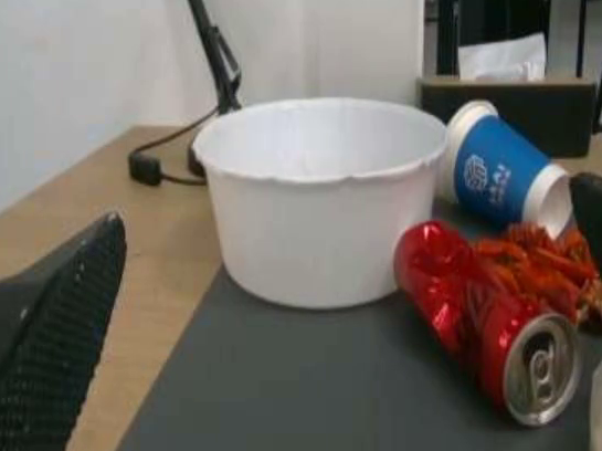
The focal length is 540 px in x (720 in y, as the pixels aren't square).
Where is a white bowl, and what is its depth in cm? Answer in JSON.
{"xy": [319, 182], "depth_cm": 38.3}
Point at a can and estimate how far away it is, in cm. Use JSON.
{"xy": [518, 348], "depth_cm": 30.3}
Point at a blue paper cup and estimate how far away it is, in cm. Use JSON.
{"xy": [496, 174], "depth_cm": 51.7}
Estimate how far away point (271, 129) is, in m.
0.58
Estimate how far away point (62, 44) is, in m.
0.95
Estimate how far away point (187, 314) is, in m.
0.44
